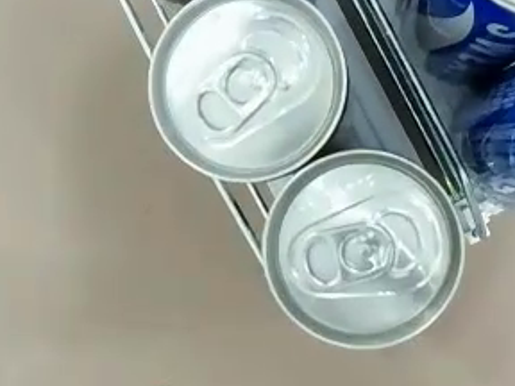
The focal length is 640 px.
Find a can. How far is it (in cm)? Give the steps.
Location: (363, 249)
Edge pixels: (263, 249), (464, 249)
Apparent size = 464 − 263 = 201 px
Actual size ≈ 5.2 cm
Depth = focal length × actual size ÷ apparent size = 640 × 5.2 ÷ 201 = 16.6 cm
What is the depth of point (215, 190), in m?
0.290
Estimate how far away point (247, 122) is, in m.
0.165
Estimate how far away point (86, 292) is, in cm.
29.5
